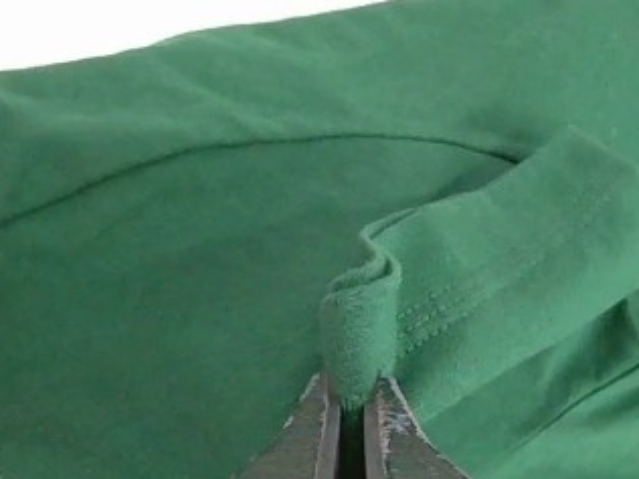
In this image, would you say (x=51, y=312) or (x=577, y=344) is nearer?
(x=51, y=312)

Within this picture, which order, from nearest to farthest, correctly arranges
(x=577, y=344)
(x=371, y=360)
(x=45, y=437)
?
(x=371, y=360), (x=45, y=437), (x=577, y=344)

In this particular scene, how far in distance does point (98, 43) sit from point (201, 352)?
100 millimetres

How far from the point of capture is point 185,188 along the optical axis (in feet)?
0.82

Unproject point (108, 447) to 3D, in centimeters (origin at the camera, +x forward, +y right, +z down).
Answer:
(24.2, -6.5, 6.4)

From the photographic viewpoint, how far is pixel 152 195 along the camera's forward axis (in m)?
0.25

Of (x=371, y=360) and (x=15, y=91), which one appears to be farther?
(x=15, y=91)

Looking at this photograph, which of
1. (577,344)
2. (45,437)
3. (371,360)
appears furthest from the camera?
(577,344)

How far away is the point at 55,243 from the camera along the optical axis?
9.39 inches

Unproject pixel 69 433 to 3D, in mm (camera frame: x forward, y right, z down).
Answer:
(240, -76, 59)

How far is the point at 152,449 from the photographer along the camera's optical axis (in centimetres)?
24.3

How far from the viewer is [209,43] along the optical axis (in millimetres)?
262

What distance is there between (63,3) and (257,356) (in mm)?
123

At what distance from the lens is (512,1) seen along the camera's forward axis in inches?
11.80

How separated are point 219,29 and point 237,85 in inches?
0.77

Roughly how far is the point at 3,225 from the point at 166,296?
51 mm

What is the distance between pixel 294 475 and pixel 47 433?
0.552 ft

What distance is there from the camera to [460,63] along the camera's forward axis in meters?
0.29

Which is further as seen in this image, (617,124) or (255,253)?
(617,124)

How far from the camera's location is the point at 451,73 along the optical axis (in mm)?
289

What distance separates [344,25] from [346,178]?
54 millimetres

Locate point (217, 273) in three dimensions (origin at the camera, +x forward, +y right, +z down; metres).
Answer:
(0.255, -0.033, 0.011)

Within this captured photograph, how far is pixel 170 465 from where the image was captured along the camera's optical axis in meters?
0.24
